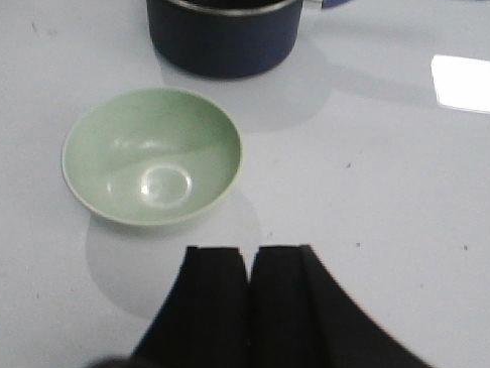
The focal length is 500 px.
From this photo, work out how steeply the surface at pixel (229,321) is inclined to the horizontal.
Approx. 42°.
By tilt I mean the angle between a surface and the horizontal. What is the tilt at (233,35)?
Approx. 87°.
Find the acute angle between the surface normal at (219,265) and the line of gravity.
Approx. 37°.
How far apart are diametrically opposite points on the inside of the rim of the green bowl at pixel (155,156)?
Approx. 12.3 centimetres.
